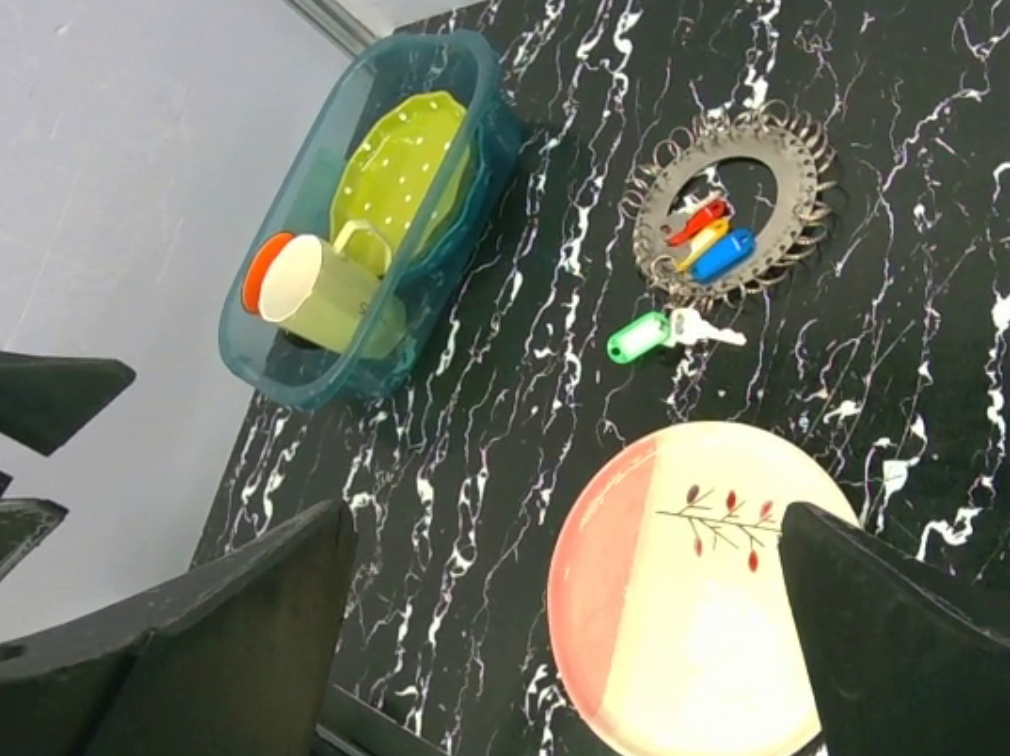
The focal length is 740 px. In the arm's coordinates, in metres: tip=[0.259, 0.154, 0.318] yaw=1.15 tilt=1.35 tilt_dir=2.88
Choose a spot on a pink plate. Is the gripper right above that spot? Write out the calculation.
Pink plate: at (672, 630)
Spot straight below the gripper: (907, 662)
Error right in the picture ≈ -0.128 m
Error up in the picture ≈ 0.027 m
Picture right, in the arm's axes = (cos(yaw), sin(yaw)) = (cos(1.15), sin(1.15)) = (0.408, 0.913)
Picture up, in the arm's axes = (-sin(yaw), cos(yaw)) = (-0.913, 0.408)
Move = error right × picture right + error up × picture up = -0.128 × (0.408, 0.913) + 0.027 × (-0.913, 0.408) = (-0.077, -0.106) m
Target = tip + move = (0.259, 0.154) + (-0.077, -0.106) = (0.182, 0.048) m
Distance to move = √((-0.077)² + (-0.106)²) = 0.131 m
Lined up (within 0.02 m)? 0.131 ≥ 0.02, so no
